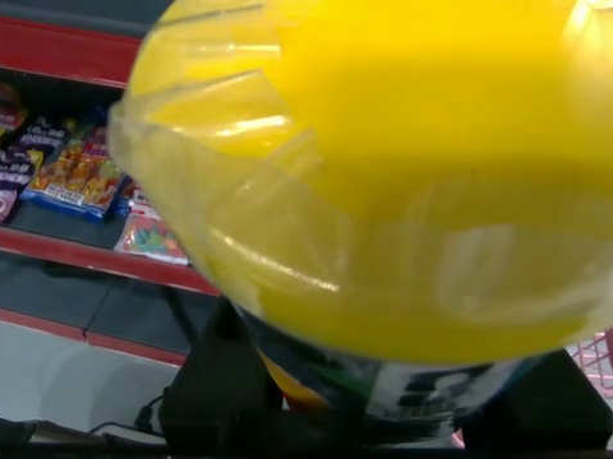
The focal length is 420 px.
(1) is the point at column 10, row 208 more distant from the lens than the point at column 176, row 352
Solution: nope
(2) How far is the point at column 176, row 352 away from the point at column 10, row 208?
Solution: 18.7 inches
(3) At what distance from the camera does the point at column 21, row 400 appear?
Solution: 42.3 inches
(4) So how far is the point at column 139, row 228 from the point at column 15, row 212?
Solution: 9.2 inches
